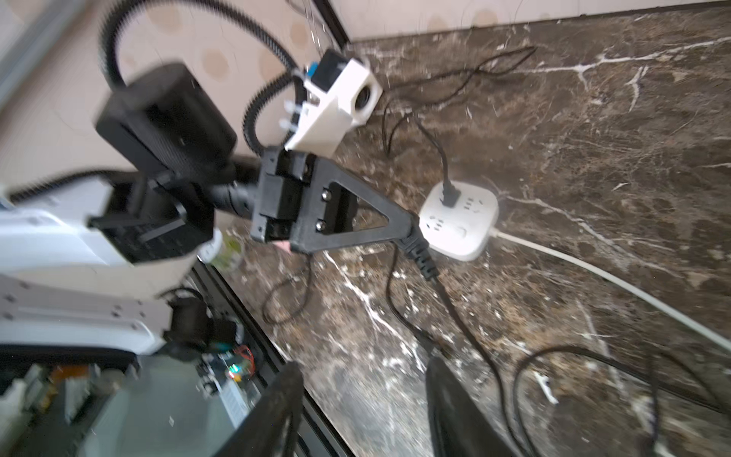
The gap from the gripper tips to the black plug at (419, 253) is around 9.6 centimeters.
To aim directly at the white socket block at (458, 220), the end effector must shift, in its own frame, down.
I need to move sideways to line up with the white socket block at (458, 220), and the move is 12.9 centimeters right.
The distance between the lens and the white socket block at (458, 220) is 35.5 centimeters.
